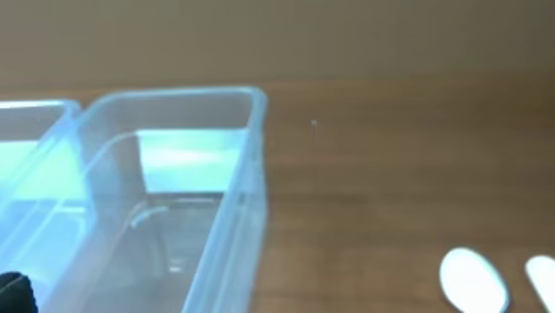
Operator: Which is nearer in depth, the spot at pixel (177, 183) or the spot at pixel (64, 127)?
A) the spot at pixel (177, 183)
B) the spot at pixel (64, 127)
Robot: B) the spot at pixel (64, 127)
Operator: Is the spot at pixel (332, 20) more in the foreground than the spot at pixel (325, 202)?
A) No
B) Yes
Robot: A) No
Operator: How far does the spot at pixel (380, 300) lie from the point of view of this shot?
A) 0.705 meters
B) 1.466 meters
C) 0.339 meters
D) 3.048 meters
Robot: C) 0.339 meters
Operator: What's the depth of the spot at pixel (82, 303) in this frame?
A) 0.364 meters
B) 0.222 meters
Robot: A) 0.364 meters
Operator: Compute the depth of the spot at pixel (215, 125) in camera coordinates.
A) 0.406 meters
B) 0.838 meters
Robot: A) 0.406 meters
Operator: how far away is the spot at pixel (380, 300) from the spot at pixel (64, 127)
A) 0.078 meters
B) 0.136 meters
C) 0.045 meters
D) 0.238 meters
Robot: D) 0.238 meters
